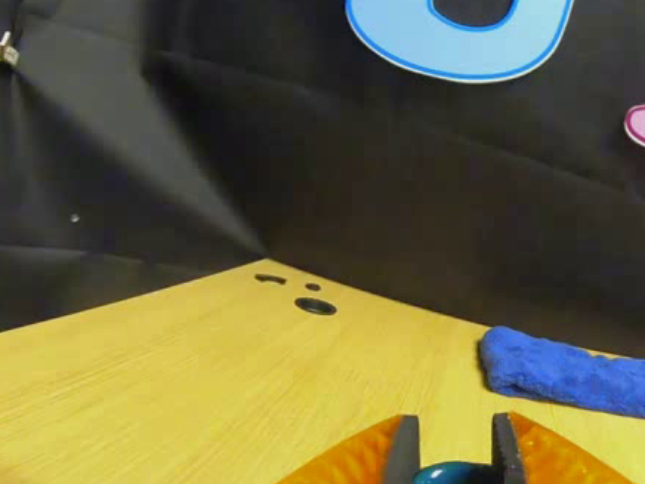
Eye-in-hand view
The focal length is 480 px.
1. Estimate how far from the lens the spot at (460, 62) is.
Roughly 20.8 inches.
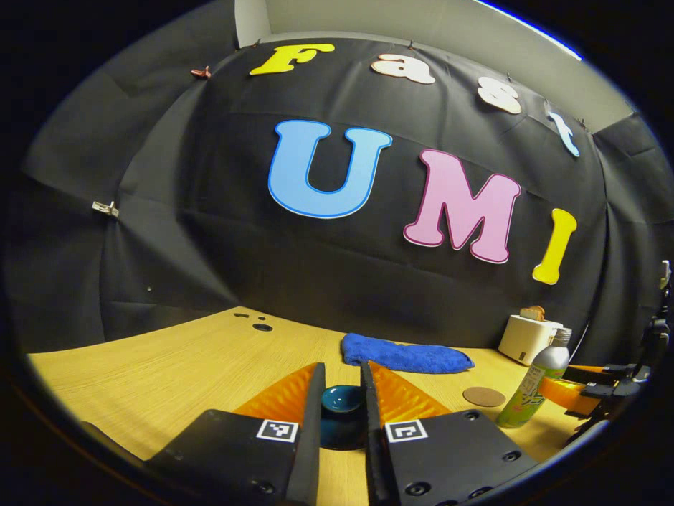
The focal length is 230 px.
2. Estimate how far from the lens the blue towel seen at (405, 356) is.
Roughly 18.1 inches.
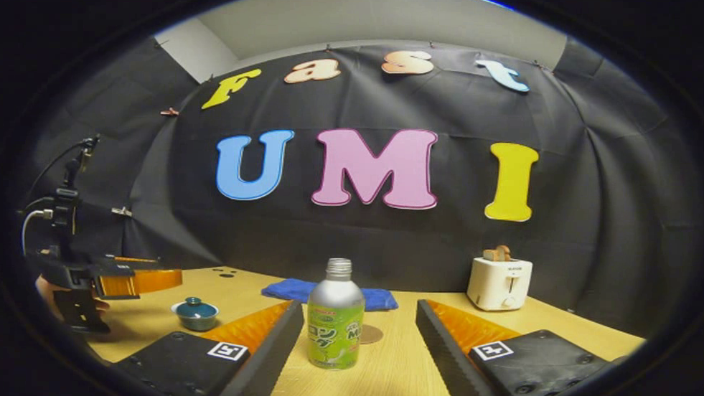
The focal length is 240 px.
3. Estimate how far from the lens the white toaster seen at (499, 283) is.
Roughly 16.3 inches.
